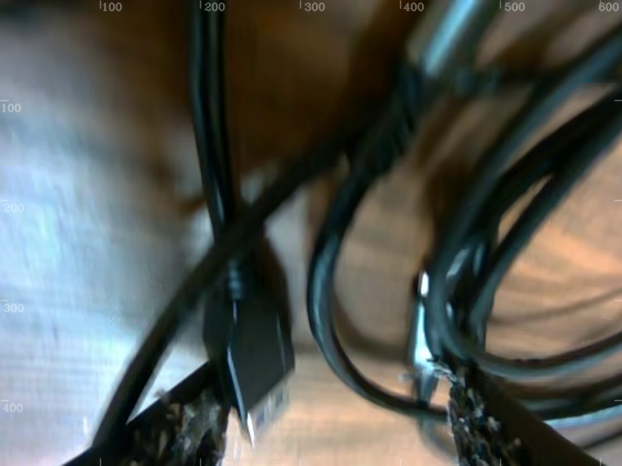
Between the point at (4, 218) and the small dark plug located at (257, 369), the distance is 51mm.
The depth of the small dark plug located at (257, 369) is 88mm.
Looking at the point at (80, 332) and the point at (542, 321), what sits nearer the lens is the point at (80, 332).
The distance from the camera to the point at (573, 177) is 75mm.
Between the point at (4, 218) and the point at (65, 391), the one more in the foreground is the point at (4, 218).
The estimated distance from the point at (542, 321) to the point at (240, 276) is 82mm.
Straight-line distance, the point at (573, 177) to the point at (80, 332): 99mm.
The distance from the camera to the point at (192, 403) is 75mm.
